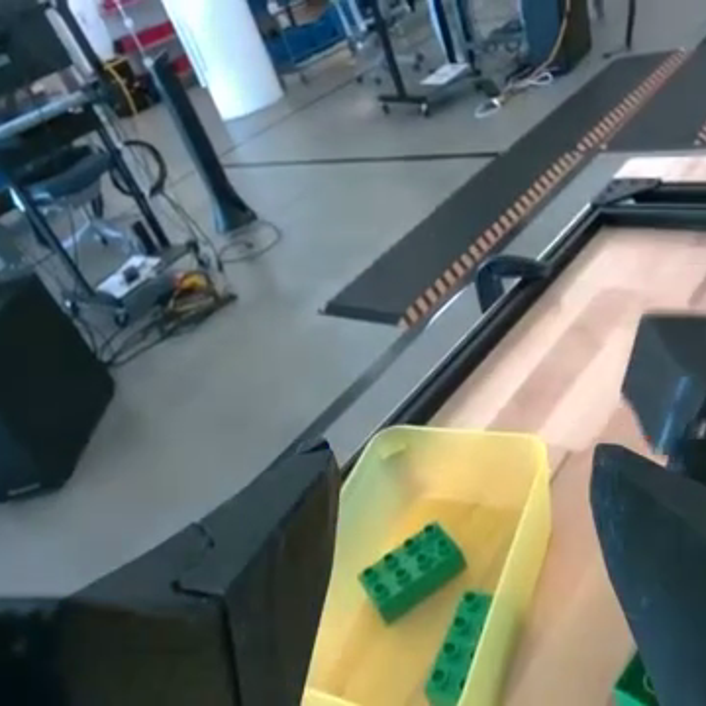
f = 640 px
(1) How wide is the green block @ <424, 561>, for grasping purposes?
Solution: 3.4 centimetres.
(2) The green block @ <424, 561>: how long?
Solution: 6.3 centimetres.
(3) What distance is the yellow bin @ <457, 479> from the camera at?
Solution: 44.6 centimetres.
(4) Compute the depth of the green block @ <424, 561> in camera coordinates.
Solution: 40.0 centimetres.
